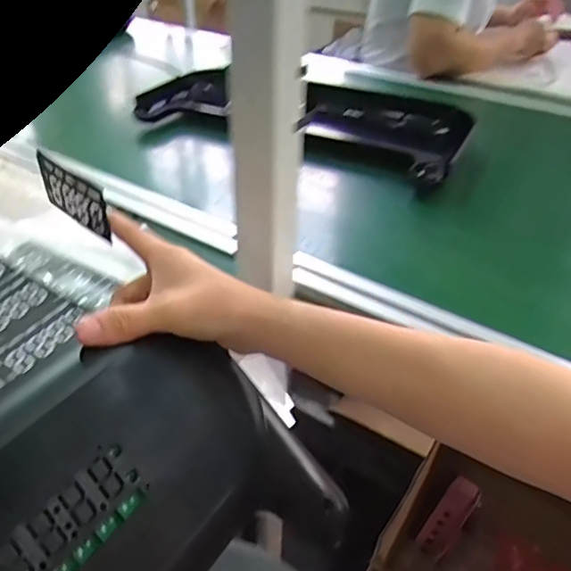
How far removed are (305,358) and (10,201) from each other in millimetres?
407

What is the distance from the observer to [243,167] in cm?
40.2

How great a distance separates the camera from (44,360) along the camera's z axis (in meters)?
0.399

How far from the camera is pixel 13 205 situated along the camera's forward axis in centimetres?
56.6

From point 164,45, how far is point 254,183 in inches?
22.72

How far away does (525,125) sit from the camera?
95.9 centimetres

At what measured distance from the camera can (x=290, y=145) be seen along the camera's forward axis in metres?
0.400

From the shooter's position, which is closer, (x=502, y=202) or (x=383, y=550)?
(x=383, y=550)

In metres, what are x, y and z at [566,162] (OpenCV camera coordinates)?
(0.528, -0.231, 0.996)

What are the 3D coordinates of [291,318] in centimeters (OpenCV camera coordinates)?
(0.4, 2.1, 33.8)

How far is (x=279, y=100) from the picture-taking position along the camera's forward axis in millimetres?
365

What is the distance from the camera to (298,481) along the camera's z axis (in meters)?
0.379

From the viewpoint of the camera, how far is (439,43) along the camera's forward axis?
98.4 cm

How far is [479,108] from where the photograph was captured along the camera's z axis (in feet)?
3.236

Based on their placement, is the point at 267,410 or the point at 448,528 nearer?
the point at 267,410

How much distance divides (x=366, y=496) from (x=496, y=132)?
707mm

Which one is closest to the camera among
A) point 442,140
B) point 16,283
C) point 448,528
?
point 16,283

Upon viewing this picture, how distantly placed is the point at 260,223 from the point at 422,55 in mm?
780

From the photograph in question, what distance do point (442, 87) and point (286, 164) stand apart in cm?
71.5

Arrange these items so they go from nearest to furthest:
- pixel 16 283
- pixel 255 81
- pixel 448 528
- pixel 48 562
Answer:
pixel 48 562 → pixel 255 81 → pixel 16 283 → pixel 448 528

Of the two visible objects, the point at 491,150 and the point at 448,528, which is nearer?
the point at 448,528

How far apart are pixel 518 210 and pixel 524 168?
0.127 meters

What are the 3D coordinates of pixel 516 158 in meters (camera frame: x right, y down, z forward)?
(0.453, -0.250, 1.040)
